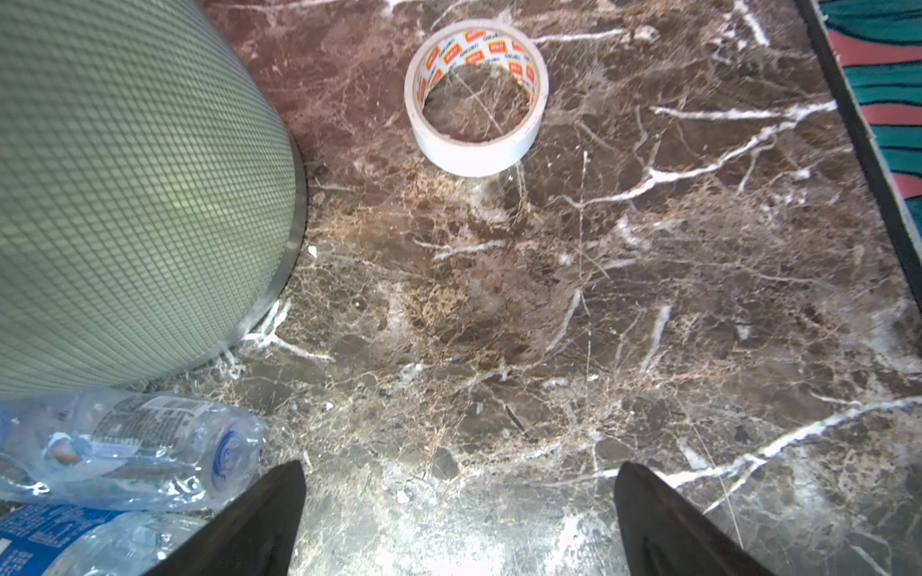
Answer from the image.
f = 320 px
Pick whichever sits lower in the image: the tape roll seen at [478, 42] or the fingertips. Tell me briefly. In the image, the fingertips appear lower than the tape roll seen at [478, 42].
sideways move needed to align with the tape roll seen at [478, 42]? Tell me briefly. 1.8 cm right, more or less.
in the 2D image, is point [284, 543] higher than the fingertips No.
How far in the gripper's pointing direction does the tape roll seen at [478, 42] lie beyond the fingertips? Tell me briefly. Around 20.8 cm to go.
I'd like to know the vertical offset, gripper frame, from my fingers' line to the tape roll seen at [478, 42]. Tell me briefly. Target offset 13.4 cm up.
